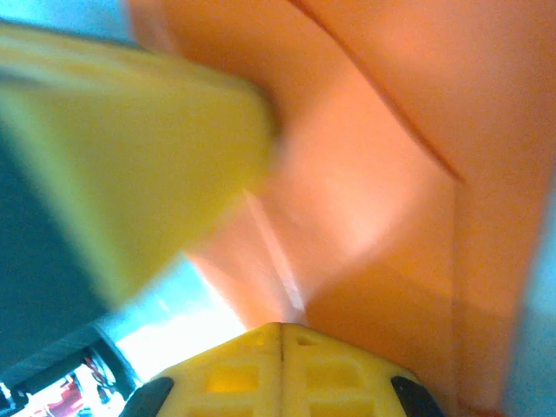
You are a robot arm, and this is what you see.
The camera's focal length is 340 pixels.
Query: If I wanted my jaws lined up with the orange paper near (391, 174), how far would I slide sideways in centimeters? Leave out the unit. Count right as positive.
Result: 1.7
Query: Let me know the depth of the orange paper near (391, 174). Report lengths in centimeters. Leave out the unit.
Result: 5.4
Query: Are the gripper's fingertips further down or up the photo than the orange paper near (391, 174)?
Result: down
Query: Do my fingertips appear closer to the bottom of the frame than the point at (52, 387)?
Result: no
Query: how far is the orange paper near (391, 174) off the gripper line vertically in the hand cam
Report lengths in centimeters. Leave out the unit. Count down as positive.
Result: -5.4
